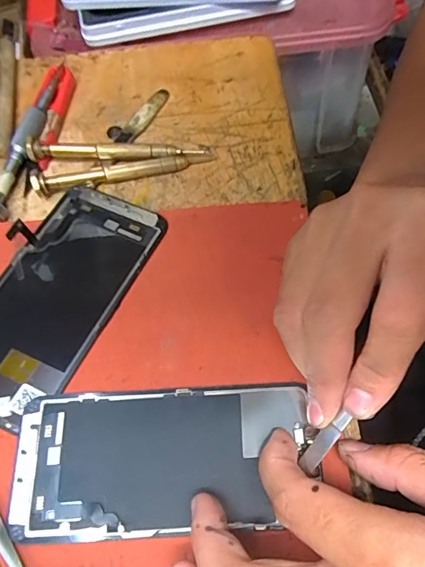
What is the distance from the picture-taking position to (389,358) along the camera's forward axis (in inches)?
6.34

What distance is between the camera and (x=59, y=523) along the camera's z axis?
7.36 inches

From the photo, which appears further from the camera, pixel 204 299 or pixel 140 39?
pixel 140 39

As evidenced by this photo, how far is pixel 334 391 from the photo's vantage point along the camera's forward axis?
175 millimetres

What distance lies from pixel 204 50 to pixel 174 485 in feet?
0.996

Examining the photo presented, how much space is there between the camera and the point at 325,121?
1.603 feet

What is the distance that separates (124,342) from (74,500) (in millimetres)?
80

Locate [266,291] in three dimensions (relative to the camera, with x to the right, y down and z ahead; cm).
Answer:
(3.0, 0.6, 24.0)

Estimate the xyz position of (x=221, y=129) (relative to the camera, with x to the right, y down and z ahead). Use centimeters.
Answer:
(0.8, -9.8, 31.2)

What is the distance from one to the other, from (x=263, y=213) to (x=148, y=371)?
0.115m

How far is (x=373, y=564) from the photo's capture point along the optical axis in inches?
4.66

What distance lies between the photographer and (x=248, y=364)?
0.219 metres

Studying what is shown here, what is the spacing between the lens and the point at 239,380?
0.707 feet

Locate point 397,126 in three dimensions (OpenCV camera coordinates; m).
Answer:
(0.110, -0.090, 0.269)

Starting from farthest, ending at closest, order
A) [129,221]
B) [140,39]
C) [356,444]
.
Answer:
[140,39] → [129,221] → [356,444]

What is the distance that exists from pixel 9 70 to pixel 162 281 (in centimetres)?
19.7

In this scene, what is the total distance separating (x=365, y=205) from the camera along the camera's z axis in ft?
0.587

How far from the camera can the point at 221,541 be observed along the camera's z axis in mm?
152

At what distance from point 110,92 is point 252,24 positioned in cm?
15.8

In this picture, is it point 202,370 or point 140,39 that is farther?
point 140,39

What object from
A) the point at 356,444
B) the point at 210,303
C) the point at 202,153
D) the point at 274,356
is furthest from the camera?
the point at 202,153

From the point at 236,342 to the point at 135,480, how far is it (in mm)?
83
